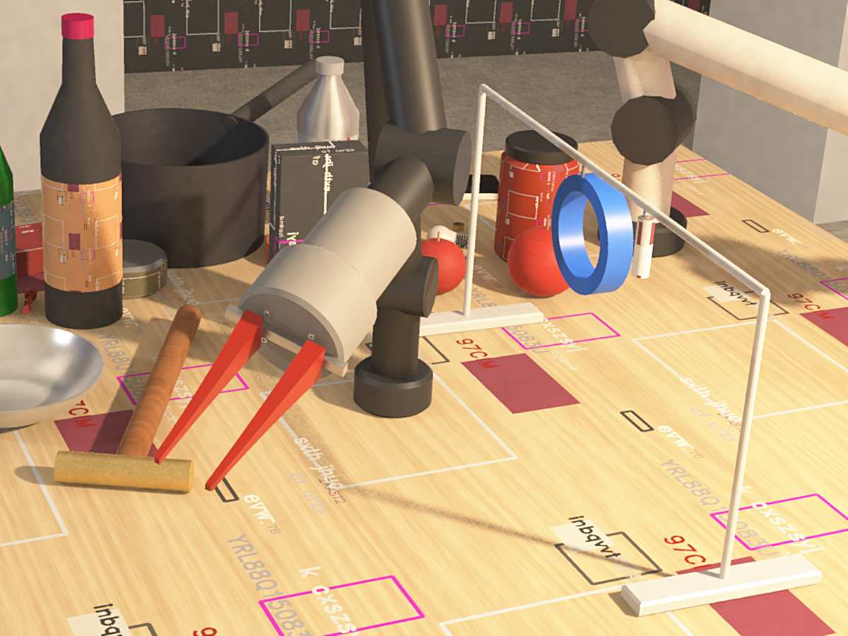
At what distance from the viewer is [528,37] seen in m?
5.36

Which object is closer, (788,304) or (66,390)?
(66,390)

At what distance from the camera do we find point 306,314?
1.15m

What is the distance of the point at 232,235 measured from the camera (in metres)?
1.90

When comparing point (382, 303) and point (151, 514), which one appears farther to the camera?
point (382, 303)

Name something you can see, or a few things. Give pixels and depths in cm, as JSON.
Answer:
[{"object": "battery", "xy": [643, 246], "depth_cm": 142.3}, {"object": "pot", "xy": [200, 196], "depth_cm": 185.7}]

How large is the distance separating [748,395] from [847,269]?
2.445 ft

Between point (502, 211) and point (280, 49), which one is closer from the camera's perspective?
point (502, 211)

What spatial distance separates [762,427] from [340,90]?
0.61 metres

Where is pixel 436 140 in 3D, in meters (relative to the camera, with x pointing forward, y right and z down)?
(1.273, 0.009, -0.127)

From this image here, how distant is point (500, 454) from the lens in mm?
1550

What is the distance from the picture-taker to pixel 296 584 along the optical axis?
1.34m

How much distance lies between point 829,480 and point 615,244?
0.925 feet

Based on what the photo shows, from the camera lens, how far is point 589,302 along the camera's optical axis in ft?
6.13

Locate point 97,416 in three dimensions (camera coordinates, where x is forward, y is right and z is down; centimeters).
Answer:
(157.1, -28.8, 8.7)

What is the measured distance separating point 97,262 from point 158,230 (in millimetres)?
165

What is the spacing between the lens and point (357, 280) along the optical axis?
117.5 cm

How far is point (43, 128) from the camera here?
167.8cm
